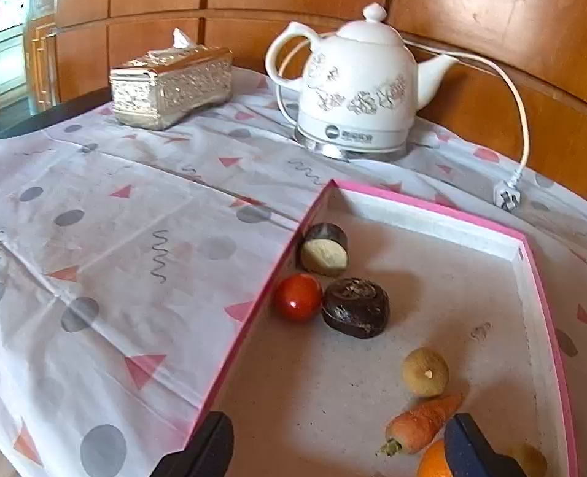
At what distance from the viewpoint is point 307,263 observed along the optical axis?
0.264 meters

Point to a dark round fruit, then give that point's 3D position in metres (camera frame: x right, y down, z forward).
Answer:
(357,307), at (0.037, 0.040, 0.213)

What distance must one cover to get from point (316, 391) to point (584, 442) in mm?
183

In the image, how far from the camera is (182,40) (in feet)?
1.712

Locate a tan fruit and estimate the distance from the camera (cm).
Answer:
(425,373), 18.0 cm

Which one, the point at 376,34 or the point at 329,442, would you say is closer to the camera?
the point at 329,442

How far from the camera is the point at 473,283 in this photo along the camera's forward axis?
0.907 ft

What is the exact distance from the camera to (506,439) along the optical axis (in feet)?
0.544

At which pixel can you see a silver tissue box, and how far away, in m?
(171, 86), 0.493 m

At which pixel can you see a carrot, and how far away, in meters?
(421, 422), 0.156 meters

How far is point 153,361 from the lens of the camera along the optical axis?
0.201 metres

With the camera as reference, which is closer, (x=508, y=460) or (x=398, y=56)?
(x=508, y=460)

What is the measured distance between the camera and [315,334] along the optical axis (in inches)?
8.71

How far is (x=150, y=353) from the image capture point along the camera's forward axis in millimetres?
205

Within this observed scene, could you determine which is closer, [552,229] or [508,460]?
[508,460]

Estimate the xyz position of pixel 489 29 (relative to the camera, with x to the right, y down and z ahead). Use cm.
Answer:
(25.1, -30.8, 41.6)

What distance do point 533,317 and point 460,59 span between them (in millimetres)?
398

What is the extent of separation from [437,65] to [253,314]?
0.387 meters

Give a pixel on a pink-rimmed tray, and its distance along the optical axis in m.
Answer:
(505,309), 0.254 m

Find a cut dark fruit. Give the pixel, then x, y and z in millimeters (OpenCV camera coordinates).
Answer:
[324, 249], at (21, 8, 256)

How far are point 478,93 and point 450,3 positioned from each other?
14.2cm

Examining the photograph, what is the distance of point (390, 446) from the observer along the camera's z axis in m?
0.155

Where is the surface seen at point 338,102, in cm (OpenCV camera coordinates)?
(4.7, -16.0, 41.6)
